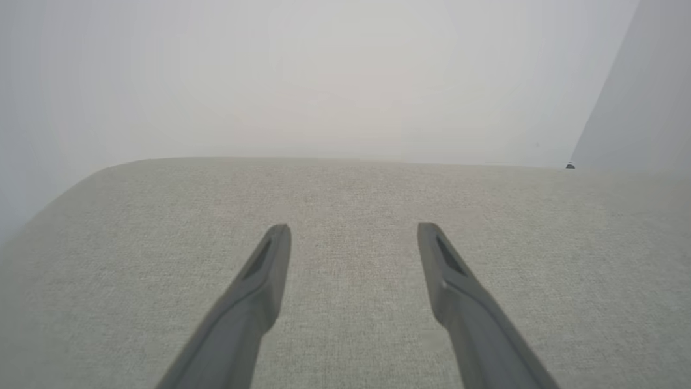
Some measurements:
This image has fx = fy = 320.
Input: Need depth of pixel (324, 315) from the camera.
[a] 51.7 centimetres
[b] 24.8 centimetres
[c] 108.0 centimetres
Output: [b]
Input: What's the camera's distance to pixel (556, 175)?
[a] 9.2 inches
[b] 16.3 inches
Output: [b]
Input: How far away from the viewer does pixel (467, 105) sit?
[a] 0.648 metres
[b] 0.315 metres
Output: [a]
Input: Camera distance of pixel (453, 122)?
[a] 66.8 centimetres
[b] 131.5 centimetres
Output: [a]
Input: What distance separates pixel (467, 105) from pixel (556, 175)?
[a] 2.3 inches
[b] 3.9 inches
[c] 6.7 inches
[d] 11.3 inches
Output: [d]
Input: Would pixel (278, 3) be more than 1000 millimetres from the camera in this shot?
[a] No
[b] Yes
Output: [a]
